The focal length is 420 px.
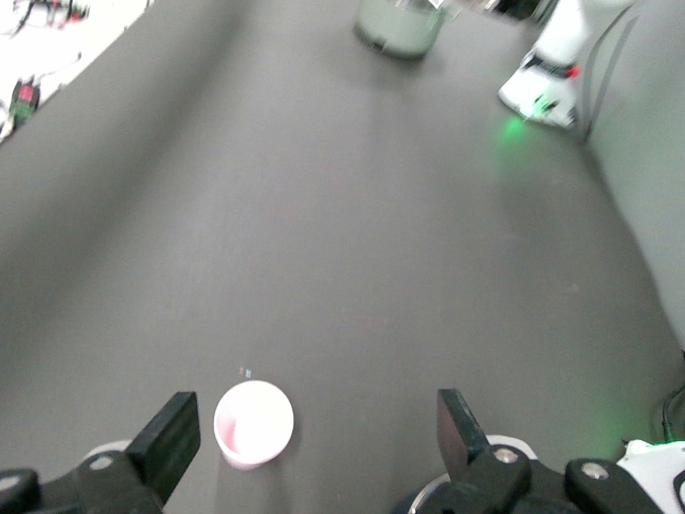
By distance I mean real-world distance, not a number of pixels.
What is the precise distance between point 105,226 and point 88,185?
8.5 cm

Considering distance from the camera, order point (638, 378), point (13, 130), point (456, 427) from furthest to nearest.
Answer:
point (638, 378)
point (13, 130)
point (456, 427)

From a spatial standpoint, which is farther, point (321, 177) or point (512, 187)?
point (512, 187)

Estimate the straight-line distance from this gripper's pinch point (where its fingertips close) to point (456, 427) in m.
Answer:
0.061

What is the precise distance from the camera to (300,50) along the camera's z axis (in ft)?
3.375

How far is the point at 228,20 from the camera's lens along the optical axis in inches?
40.24

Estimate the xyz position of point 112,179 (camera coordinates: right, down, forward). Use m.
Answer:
(-0.358, -0.126, 0.633)

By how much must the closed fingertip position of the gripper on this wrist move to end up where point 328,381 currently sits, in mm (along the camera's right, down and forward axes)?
(-13, 93, 371)

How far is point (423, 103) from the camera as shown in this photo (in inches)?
40.99

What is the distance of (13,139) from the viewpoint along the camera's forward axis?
0.625 meters

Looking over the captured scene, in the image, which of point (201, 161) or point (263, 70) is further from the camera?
point (263, 70)

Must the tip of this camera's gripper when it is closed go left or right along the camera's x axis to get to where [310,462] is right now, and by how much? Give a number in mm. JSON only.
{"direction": "left", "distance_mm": 30}

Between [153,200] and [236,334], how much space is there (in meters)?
0.258

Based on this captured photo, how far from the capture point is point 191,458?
14.2 centimetres

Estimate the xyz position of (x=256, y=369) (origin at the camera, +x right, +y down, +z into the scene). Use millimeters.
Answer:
(-112, 135, 518)

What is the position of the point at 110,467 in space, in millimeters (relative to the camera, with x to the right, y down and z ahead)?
(-60, 52, 104)

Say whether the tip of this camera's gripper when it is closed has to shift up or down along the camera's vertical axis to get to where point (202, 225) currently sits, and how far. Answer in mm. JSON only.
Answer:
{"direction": "up", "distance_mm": 117}

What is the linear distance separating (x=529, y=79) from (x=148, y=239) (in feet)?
3.415

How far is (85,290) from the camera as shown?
0.517 m

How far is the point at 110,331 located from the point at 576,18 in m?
1.191

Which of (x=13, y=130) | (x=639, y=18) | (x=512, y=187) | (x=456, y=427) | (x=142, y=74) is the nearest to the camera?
(x=456, y=427)

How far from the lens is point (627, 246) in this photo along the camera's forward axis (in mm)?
912

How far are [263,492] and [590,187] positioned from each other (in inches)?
39.30

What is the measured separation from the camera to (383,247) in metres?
0.706

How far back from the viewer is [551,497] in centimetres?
9.9

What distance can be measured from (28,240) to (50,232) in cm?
2.6

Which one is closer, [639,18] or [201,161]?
[201,161]
